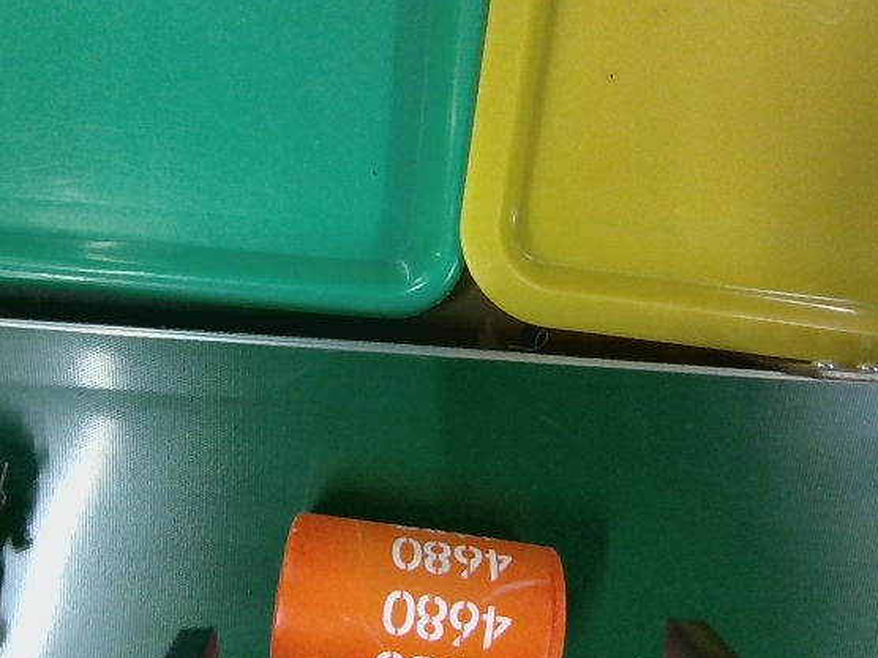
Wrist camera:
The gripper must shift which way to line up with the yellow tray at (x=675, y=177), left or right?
My answer: right.

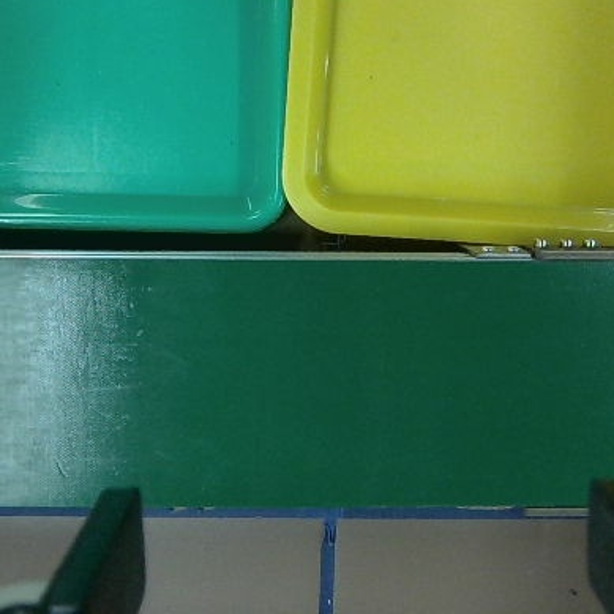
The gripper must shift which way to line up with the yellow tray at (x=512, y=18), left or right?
My answer: right.

